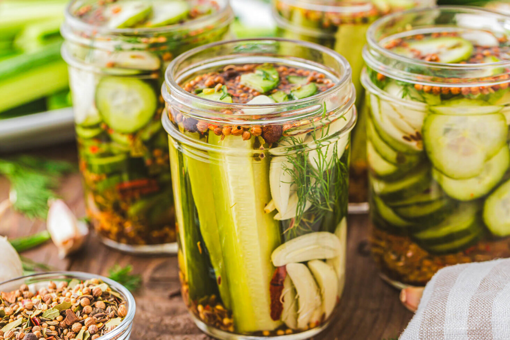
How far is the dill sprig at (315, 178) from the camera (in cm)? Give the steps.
Edge pixels: (349, 130), (285, 240)
Actual size ≈ 5.8 cm
Size in the image = √((349 − 285)² + (240 − 130)²) = 127 px
Focal length ≈ 1300 px
Depth = focal length × actual size / size in the image = 1300 × 5.8 / 127 = 59.4 cm
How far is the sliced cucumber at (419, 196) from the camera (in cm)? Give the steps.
Edge pixels: (390, 205), (441, 188)
Actual size ≈ 2.6 cm
Size in the image = √((441 − 390)² + (205 − 188)²) = 54 px
Depth = focal length × actual size / size in the image = 1300 × 2.6 / 54 = 62.6 cm
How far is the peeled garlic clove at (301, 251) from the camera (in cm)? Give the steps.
Edge pixels: (271, 254), (340, 243)
Actual size ≈ 3.2 cm
Size in the image = √((340 − 271)² + (254 − 243)²) = 70 px
Depth = focal length × actual size / size in the image = 1300 × 3.2 / 70 = 59.4 cm
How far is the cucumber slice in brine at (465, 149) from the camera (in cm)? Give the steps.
Edge pixels: (423, 139), (506, 139)
Actual size ≈ 3.9 cm
Size in the image = 506 − 423 = 83 px
Depth = focal length × actual size / size in the image = 1300 × 3.9 / 83 = 61.1 cm
